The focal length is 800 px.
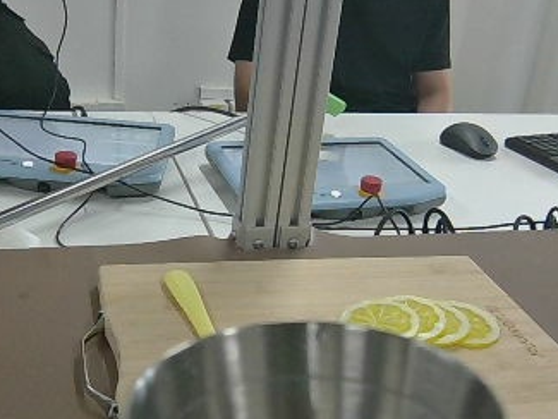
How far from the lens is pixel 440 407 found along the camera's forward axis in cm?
14.3

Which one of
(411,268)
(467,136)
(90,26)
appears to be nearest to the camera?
(411,268)

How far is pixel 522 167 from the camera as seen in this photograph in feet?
4.353

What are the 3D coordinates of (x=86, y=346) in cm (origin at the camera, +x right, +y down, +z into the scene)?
(-13.5, 9.6, 55.2)

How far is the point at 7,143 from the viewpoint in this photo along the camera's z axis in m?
1.090

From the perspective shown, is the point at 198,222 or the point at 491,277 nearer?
the point at 491,277

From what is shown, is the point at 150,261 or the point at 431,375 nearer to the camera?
the point at 431,375

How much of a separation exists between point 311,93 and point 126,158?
18.93 inches

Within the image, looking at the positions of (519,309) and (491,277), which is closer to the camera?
(519,309)

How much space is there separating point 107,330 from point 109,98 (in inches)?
83.70

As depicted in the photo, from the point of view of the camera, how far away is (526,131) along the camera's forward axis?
149.4cm

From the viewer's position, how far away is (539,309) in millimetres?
689

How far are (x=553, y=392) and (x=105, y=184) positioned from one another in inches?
24.16

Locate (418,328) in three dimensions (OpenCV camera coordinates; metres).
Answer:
(0.100, 0.086, 0.580)

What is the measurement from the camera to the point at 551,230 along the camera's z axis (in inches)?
33.21

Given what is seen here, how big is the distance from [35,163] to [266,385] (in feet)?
3.084

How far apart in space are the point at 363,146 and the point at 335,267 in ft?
1.928

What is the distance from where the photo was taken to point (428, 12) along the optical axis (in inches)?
68.37

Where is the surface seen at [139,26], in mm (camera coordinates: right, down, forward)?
(-443, -583, 2529)

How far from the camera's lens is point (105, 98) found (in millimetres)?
2586

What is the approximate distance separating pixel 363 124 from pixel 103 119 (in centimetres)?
47.9

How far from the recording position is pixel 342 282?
0.650 meters

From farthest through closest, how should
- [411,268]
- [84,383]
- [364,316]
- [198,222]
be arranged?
1. [198,222]
2. [411,268]
3. [364,316]
4. [84,383]
